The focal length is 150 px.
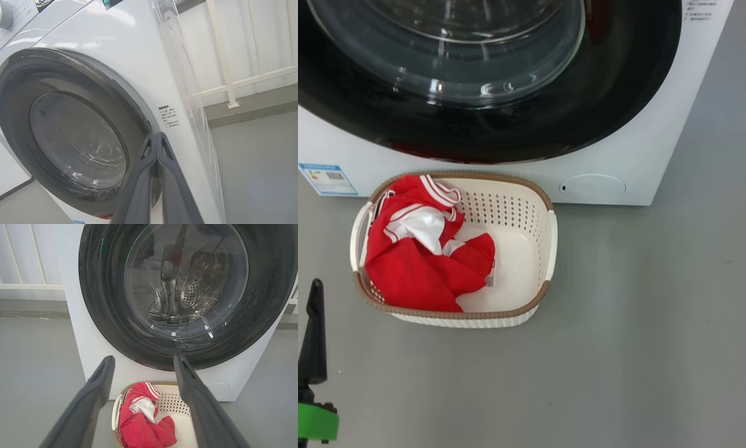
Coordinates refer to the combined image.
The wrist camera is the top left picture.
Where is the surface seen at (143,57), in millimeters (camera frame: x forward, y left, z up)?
(254, 8, 91)

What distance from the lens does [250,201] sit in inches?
20.17

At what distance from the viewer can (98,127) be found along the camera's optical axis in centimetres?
39.2

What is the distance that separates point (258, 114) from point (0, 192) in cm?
208.7

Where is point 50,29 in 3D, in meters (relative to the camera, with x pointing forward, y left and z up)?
(0.285, 0.189, 0.156)

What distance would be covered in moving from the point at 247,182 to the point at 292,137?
1.089ft

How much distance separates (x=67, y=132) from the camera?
1.413 ft

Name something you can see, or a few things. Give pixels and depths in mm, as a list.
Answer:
- control dial (3, 14): 289 mm
- white railing (232, 84): 951 mm

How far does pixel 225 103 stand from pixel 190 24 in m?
0.574

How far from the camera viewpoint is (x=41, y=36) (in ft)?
0.969

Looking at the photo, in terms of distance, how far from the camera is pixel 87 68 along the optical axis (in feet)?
0.781

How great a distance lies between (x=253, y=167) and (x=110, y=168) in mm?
588

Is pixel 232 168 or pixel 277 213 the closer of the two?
pixel 277 213

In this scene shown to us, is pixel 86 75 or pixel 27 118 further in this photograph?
pixel 27 118

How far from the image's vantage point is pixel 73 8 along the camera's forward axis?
25.6 centimetres

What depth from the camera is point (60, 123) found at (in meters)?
0.420

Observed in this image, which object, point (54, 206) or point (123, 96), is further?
point (54, 206)

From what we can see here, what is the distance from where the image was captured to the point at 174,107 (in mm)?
275
